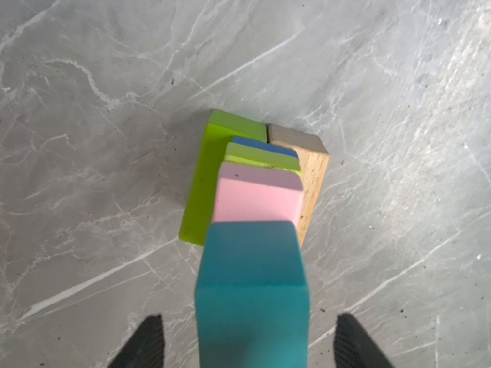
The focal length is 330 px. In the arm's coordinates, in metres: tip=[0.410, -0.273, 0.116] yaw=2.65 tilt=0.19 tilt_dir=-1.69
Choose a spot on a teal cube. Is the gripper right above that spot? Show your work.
Teal cube: at (252, 300)
Going straight down, the gripper lands at: (246, 336)
Gap right in the image ≈ 0.001 m
Gap up in the image ≈ 0.017 m
Image right, in the arm's axes = (cos(yaw), sin(yaw)) = (cos(2.65), sin(2.65)) = (-0.882, 0.472)
Image up, in the arm's axes = (-sin(yaw), cos(yaw)) = (-0.472, -0.882)
Move = gap right * image right + gap up * image up = 0.001 * (-0.882, 0.472) + 0.017 * (-0.472, -0.882) = (-0.009, -0.015) m
Goal = tip + move = (0.410, -0.273) + (-0.009, -0.015) = (0.401, -0.288) m
Length of the move = sqrt((-0.009)^2 + (-0.015)^2) = 0.017 m
Lined up (within 0.02 m)? 0.017 < 0.02, so yes
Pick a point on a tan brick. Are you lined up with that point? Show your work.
Tan brick: at (315, 177)
Going straight down, the gripper lands at: (246, 336)
Gap right in the image ≈ 0.028 m
Gap up in the image ≈ 0.020 m
Image right, in the arm's axes = (cos(yaw), sin(yaw)) = (cos(2.65), sin(2.65)) = (-0.882, 0.472)
Image up, in the arm's axes = (-sin(yaw), cos(yaw)) = (-0.472, -0.882)
Move = gap right * image right + gap up * image up = 0.028 * (-0.882, 0.472) + 0.020 * (-0.472, -0.882) = (-0.034, -0.004) m
Goal = tip + move = (0.410, -0.273) + (-0.034, -0.004) = (0.376, -0.277) m
Length of the move = sqrt((-0.034)^2 + (-0.004)^2) = 0.034 m
Lined up (within 0.02 m)? 0.034 >= 0.02, so no
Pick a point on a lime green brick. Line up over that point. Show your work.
Lime green brick: at (199, 186)
Going straight down, the gripper lands at: (246, 336)
Gap right in the image ≈ -0.028 m
Gap up in the image ≈ 0.014 m
Image right, in the arm's axes = (cos(yaw), sin(yaw)) = (cos(2.65), sin(2.65)) = (-0.882, 0.472)
Image up, in the arm's axes = (-sin(yaw), cos(yaw)) = (-0.472, -0.882)
Move = gap right * image right + gap up * image up = -0.028 * (-0.882, 0.472) + 0.014 * (-0.472, -0.882) = (0.018, -0.026) m
Goal = tip + move = (0.410, -0.273) + (0.018, -0.026) = (0.428, -0.299) m
Length of the move = sqrt(0.018^2 + (-0.026)^2) = 0.032 m
Lined up before moving (within 0.02 m)? 0.032 >= 0.02, so no
